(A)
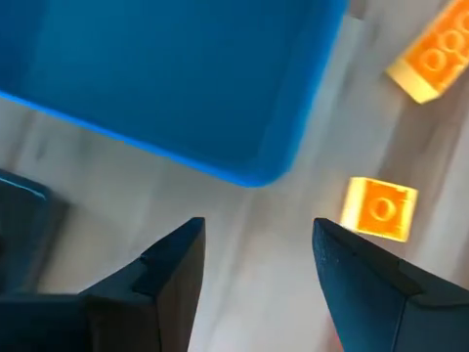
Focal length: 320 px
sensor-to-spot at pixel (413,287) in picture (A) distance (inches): 2.4
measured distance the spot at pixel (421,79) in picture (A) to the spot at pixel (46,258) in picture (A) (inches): 10.2
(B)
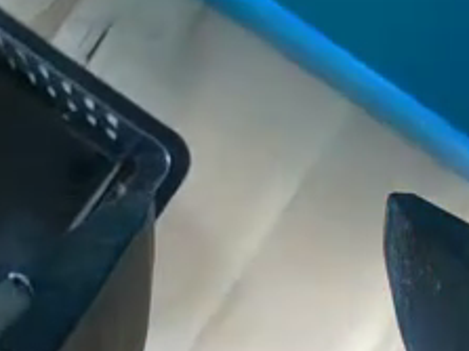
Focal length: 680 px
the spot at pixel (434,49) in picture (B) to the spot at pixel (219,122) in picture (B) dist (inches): 2.8
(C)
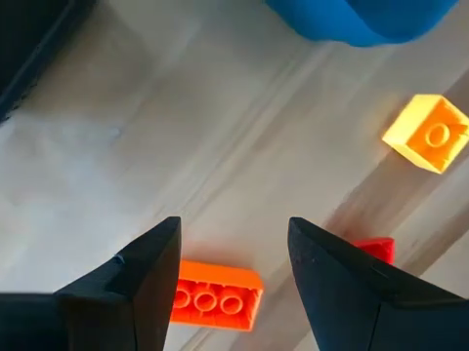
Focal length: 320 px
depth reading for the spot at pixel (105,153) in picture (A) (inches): 8.1
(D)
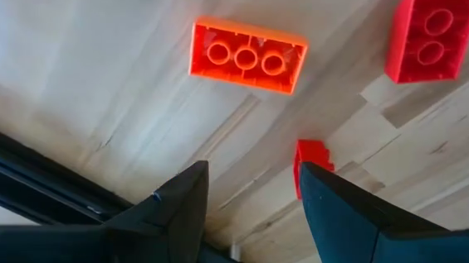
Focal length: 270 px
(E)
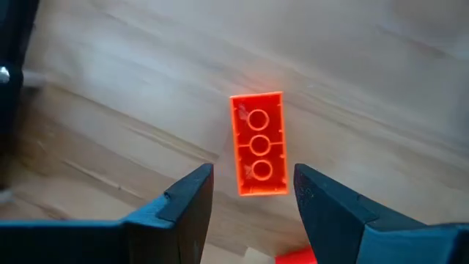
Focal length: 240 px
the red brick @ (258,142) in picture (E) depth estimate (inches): 6.1
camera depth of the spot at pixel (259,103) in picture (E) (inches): 5.9
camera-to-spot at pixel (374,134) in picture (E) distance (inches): 6.4
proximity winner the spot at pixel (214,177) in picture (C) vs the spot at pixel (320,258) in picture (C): spot at pixel (320,258) in picture (C)
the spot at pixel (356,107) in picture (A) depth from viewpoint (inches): 8.3
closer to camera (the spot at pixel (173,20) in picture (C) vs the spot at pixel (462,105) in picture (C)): spot at pixel (173,20) in picture (C)
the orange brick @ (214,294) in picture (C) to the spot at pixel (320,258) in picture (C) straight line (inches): 4.8
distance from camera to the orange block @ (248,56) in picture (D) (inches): 6.3
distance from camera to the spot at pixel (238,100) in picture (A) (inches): 8.2
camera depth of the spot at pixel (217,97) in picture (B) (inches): 8.3
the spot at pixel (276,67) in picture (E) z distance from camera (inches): 6.5
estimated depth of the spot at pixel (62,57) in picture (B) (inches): 6.2
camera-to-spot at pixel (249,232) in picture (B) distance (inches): 8.4
